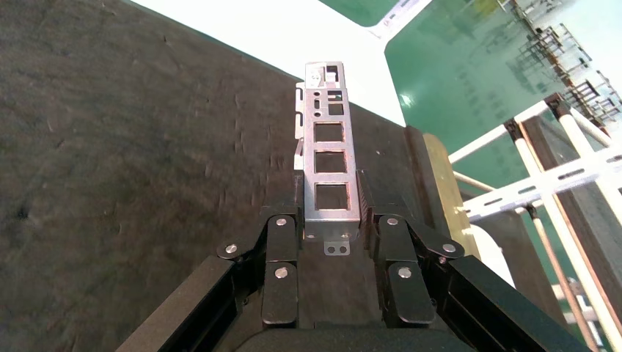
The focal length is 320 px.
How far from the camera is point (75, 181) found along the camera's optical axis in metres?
0.146

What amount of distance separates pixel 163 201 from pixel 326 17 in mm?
509

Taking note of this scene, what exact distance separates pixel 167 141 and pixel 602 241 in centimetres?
87.6

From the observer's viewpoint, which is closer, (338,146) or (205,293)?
(205,293)

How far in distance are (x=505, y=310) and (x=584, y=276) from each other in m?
0.817

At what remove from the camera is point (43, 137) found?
14.8cm

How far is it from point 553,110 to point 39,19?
0.995 meters

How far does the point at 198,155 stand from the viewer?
0.191 metres

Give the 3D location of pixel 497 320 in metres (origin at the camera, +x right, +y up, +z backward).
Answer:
(0.050, -0.038, -0.085)

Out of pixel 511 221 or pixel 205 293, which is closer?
pixel 205 293

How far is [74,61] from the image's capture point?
17.3cm

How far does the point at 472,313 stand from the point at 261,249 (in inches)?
2.75

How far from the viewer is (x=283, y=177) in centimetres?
22.2

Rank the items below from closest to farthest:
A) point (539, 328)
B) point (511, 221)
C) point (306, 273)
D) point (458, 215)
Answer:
point (539, 328) → point (306, 273) → point (458, 215) → point (511, 221)

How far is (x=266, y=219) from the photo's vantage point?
0.404ft

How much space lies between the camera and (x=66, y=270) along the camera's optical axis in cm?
12.9

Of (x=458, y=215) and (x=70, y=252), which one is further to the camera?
(x=458, y=215)

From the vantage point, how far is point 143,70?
0.642ft

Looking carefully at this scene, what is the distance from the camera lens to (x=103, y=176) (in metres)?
0.154

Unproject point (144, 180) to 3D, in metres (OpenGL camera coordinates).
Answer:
(-0.087, 0.000, -0.165)

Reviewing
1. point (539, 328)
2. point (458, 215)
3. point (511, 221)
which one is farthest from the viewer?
point (511, 221)

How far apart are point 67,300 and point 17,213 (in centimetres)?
4.1

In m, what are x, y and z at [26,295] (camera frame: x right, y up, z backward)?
(-0.107, -0.044, -0.119)
